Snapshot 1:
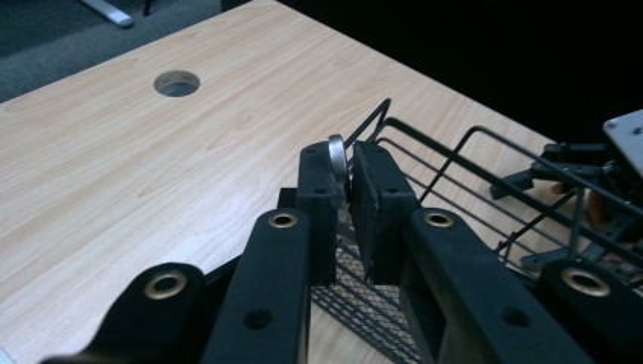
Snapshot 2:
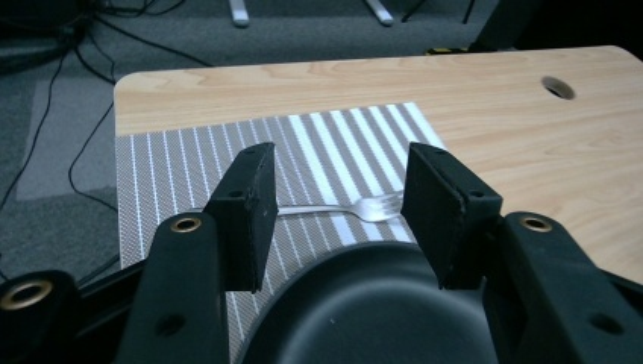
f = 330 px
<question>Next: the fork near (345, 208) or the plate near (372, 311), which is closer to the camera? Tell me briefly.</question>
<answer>Looks like the plate.</answer>
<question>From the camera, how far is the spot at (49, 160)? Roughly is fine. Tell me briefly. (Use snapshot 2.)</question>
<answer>Around 0.96 m.</answer>
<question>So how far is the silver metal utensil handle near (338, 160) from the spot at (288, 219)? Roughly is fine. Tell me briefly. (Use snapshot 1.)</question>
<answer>approx 0.03 m</answer>
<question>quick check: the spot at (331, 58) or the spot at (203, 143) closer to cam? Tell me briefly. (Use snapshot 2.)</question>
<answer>That would be the spot at (203, 143).</answer>
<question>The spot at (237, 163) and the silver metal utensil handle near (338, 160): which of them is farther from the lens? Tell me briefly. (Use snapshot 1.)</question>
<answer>The spot at (237, 163) sits farther back.</answer>
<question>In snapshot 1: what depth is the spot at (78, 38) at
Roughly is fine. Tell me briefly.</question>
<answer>Depth: 1.45 m.</answer>
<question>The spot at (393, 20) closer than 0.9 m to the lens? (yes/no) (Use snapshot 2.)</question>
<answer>no</answer>
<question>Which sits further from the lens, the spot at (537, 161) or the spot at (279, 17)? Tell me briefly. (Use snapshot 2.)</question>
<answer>My answer is the spot at (279, 17).</answer>
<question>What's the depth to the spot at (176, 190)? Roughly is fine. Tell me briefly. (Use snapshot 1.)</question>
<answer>About 0.29 m from the camera.</answer>
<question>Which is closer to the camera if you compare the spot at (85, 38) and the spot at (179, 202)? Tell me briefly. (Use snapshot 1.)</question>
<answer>The spot at (179, 202) is the nearer one.</answer>
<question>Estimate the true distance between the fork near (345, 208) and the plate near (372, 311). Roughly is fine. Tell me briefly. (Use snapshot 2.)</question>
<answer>About 0.08 m, straight-line.</answer>
